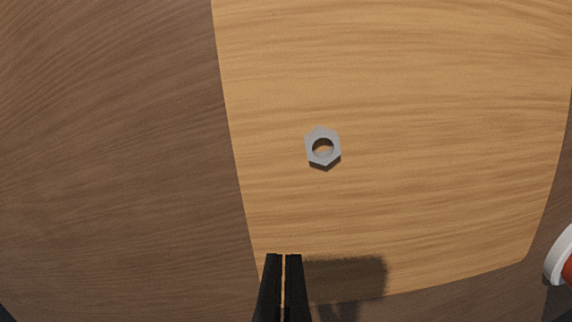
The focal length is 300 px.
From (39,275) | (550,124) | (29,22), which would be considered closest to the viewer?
(29,22)

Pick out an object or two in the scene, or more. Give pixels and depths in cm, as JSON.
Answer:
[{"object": "nut", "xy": [326, 154], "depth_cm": 17.1}]

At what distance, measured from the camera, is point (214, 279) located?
22.1 cm

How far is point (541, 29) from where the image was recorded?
0.139 m

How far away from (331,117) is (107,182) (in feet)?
0.520

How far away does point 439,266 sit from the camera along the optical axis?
0.720 ft

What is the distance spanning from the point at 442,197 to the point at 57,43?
284 mm

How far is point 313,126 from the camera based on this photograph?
0.558 ft

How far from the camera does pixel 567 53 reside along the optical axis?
5.67 inches

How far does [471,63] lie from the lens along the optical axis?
0.501 feet

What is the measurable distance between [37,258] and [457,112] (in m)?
0.394

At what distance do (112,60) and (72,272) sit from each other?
0.213 metres

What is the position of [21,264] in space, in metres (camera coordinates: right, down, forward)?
(-0.299, 0.117, 0.228)

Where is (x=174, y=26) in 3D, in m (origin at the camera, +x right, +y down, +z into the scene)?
(-0.062, -0.074, 0.145)

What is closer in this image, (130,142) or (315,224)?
(130,142)

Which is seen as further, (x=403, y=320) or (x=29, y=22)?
(x=403, y=320)

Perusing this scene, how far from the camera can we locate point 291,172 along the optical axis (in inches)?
7.16

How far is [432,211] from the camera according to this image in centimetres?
19.6
